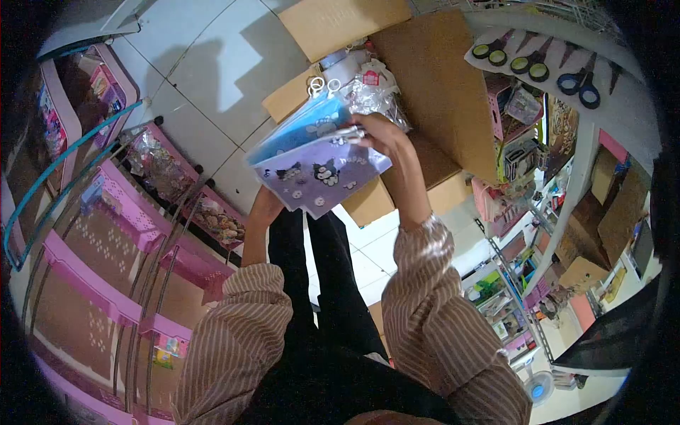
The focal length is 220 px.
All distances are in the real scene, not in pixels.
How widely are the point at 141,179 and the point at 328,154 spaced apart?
74.9 cm

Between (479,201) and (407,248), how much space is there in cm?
62.3

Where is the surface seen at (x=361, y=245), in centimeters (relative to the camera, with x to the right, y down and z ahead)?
(14.3, 20.4, 116.0)

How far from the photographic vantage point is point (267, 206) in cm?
40.0

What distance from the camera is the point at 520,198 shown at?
64.7 centimetres

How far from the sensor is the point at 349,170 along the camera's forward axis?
1.424ft

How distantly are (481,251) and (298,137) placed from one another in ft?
6.049

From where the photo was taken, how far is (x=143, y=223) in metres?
0.464

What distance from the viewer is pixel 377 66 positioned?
0.539 meters

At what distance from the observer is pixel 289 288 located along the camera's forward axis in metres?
0.560

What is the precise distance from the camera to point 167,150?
22.25 inches

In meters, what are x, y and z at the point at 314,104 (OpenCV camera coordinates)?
(-0.034, -0.172, 0.336)

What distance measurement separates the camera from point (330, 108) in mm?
356

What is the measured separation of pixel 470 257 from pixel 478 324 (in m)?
1.674

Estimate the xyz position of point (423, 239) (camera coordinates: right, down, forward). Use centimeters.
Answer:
(12.3, 4.4, 28.7)

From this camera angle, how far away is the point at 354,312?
489 millimetres
